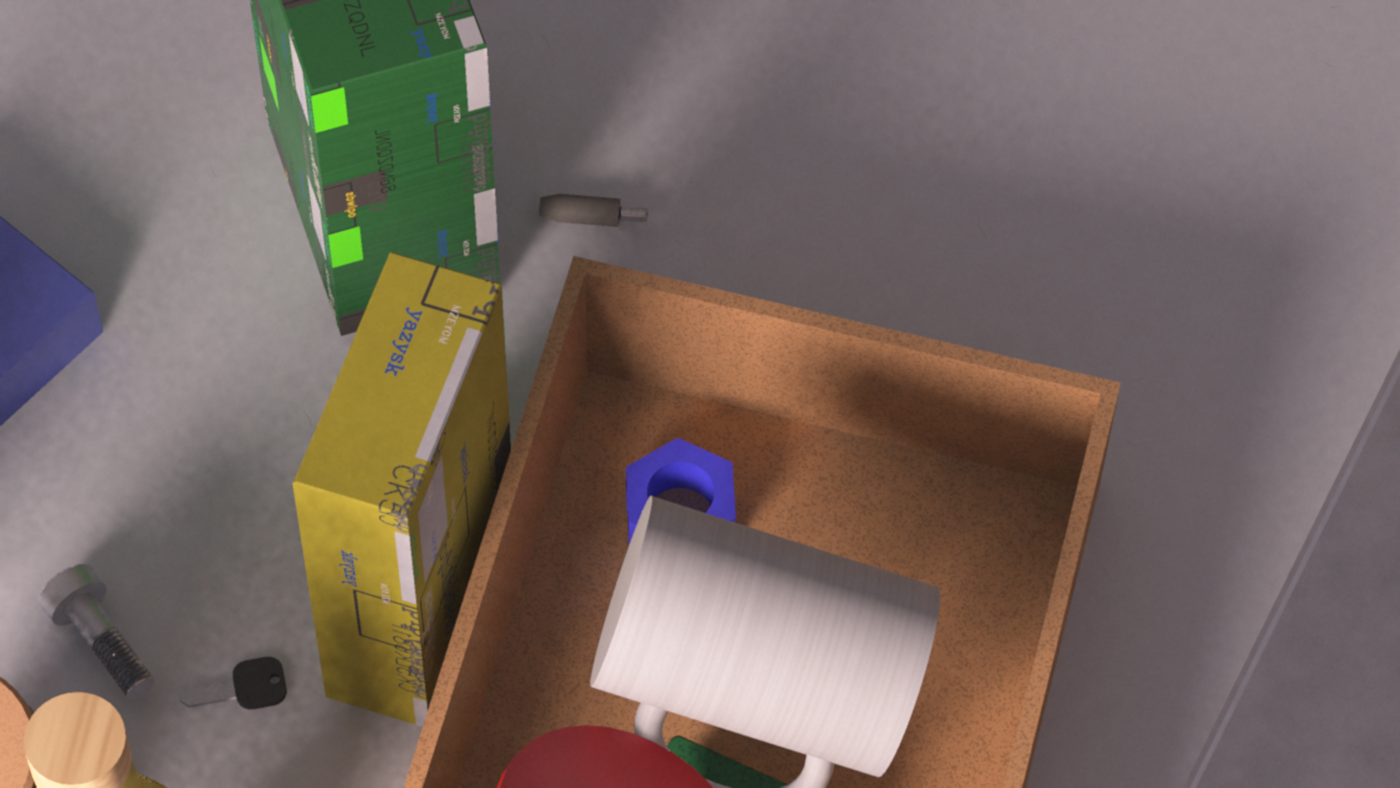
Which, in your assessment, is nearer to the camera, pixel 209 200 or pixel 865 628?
pixel 865 628

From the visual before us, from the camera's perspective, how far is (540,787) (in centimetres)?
142.4

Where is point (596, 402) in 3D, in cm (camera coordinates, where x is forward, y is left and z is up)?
(159.0, 3.8, -0.3)

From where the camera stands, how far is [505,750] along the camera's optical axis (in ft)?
4.993

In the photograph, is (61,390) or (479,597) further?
(61,390)

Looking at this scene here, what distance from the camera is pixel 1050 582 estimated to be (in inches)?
61.27

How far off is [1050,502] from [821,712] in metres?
0.187

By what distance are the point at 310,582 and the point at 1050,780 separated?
27.5 cm

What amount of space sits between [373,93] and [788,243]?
0.219 m

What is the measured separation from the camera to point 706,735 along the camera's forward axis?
5.006 ft

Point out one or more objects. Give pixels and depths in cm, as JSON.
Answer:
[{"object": "mug", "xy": [765, 640], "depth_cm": 141.4}]

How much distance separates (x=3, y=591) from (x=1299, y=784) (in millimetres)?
989

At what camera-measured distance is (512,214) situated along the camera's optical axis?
1.631 metres

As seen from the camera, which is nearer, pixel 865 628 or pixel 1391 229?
pixel 865 628

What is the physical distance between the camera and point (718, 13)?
1676 millimetres

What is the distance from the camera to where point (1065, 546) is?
148.3 cm

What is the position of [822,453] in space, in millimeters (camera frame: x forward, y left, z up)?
(1581, -45, -22)

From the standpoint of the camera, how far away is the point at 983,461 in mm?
1577
